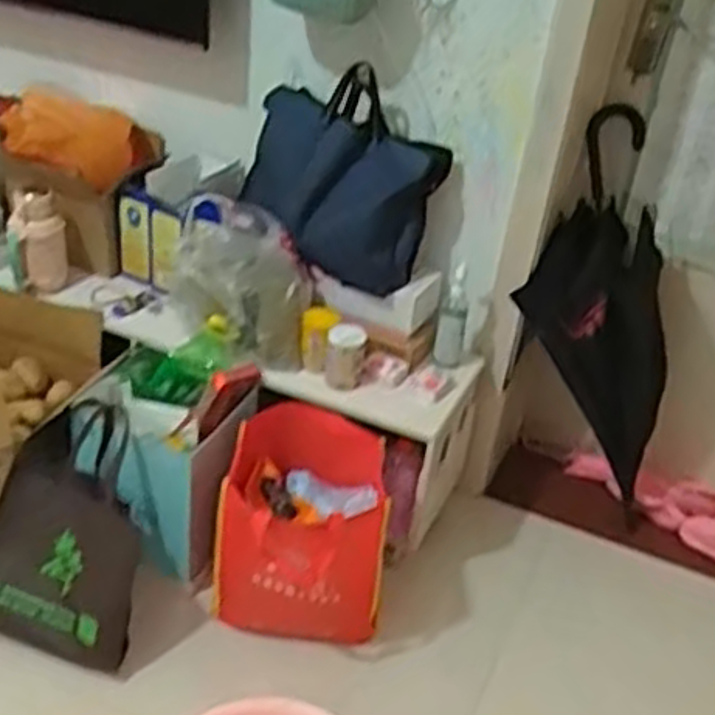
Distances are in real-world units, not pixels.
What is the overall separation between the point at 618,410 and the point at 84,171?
3.717 feet

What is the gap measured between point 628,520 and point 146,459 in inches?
40.24

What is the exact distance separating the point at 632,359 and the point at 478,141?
0.568 metres

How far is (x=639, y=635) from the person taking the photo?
206.2cm

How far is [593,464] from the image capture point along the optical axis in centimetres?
216.8

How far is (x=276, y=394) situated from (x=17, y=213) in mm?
588

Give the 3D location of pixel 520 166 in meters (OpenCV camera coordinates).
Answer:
(0.282, -0.329, 1.703)

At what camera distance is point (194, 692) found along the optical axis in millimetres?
1624

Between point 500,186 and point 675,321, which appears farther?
point 675,321

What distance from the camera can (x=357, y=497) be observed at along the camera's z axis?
5.419ft

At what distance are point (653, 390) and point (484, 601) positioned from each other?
543 mm

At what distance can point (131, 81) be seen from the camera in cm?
187.2

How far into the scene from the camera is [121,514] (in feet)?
5.205

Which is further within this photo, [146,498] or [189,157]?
[189,157]

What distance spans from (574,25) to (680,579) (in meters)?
1.151

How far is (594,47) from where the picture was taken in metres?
1.647

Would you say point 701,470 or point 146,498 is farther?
point 701,470

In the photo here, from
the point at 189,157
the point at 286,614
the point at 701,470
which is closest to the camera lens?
the point at 286,614

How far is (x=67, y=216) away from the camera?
1818 millimetres

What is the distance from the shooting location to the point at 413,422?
168.7cm

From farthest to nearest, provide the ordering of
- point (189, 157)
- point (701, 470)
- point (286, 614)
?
point (701, 470)
point (189, 157)
point (286, 614)

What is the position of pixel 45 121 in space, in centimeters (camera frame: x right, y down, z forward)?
(-55.3, -41.7, 175.3)

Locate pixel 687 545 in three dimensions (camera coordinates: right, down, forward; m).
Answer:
(0.688, 0.391, 2.028)
